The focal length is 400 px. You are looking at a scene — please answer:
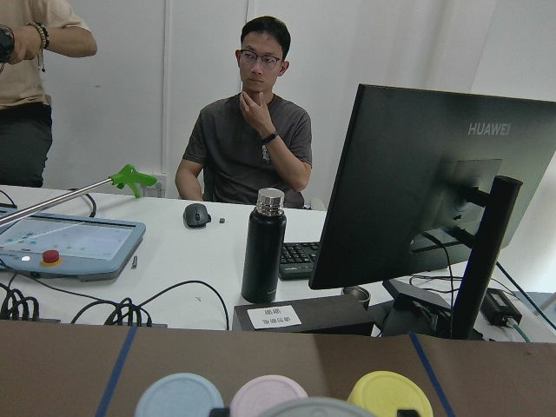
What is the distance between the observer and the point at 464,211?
27.36 inches

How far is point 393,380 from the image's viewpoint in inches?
11.85

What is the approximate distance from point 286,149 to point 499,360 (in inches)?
41.24

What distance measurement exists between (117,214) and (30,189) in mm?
294

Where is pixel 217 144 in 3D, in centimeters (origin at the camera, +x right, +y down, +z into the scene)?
(-23.8, -24.2, 155.5)

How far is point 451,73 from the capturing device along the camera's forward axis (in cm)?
185.2

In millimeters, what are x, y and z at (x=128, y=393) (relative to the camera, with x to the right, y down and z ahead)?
(-169, 209, 448)

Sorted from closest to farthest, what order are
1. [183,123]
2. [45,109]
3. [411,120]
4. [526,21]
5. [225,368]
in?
[225,368]
[411,120]
[45,109]
[526,21]
[183,123]

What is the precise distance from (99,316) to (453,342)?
58.3cm

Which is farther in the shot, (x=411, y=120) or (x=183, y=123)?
(x=183, y=123)

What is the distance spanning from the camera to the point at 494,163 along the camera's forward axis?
26.49 inches

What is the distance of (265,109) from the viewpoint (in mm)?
1455

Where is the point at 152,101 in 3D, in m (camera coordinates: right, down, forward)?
(-0.711, -0.596, 2.257)

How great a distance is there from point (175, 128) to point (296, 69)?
77.4 centimetres

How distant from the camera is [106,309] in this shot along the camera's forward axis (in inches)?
28.34

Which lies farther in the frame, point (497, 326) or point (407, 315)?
point (497, 326)

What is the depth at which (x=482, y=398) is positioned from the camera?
1.660 feet

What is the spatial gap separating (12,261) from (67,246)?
0.105 m

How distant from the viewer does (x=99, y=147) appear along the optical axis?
2328mm

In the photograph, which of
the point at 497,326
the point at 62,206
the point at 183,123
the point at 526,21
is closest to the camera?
the point at 497,326

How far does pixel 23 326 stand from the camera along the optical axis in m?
0.521

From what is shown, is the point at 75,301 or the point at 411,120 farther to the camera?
the point at 75,301

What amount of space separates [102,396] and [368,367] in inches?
12.80
